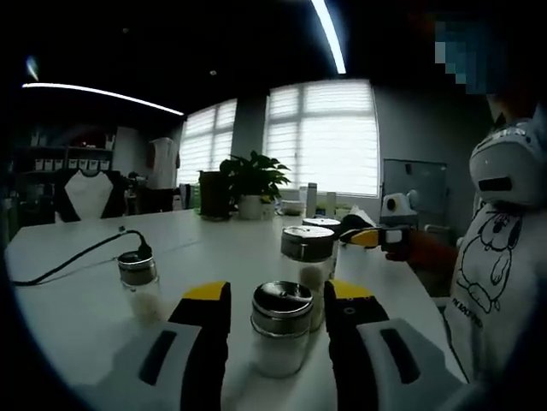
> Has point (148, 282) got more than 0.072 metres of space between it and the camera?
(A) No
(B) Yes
B
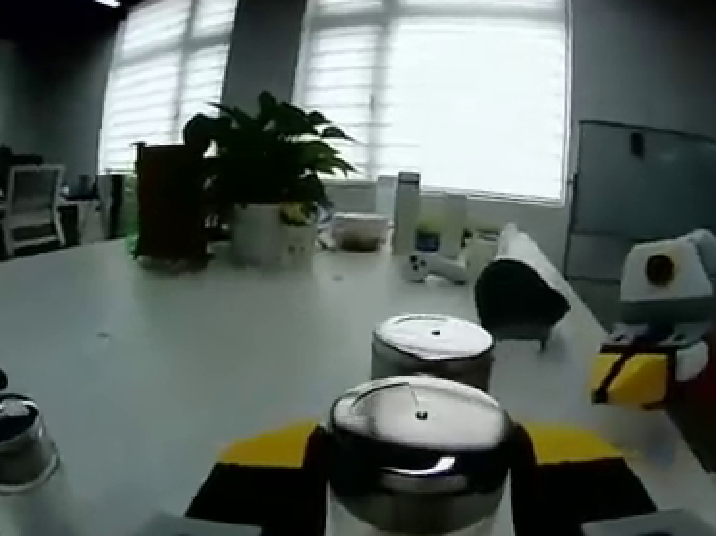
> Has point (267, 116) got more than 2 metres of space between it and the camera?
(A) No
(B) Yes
A
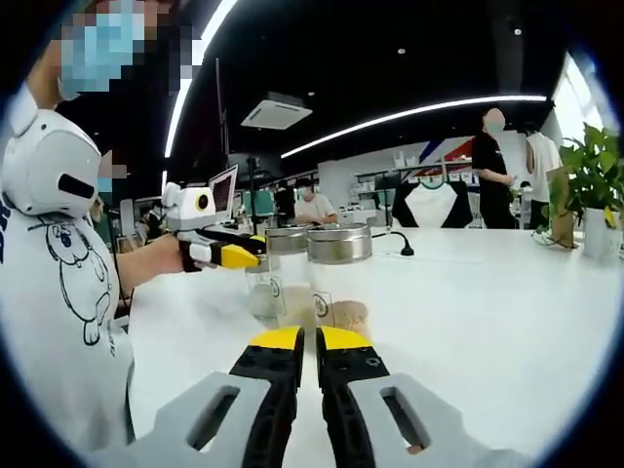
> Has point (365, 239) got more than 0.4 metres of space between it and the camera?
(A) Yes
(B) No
B
